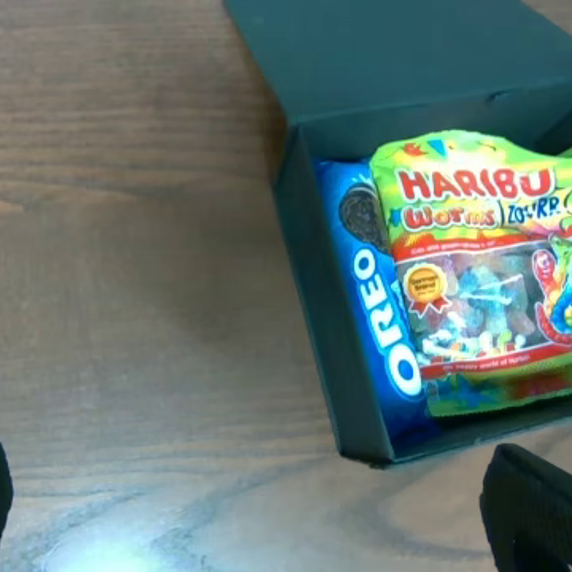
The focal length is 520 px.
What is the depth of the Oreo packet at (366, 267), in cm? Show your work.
Real size ≈ 15.8 cm
Edge pixels: (339, 163), (409, 427)
Apparent size = sqrt((409 - 339)^2 + (427 - 163)^2) = 273 px
Distance from the camera = focal length * real size / apparent size = 520 * 15.8 / 273 = 30.1 cm
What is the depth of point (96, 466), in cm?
30.1
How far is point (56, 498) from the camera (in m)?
0.296
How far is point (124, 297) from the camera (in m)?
0.326
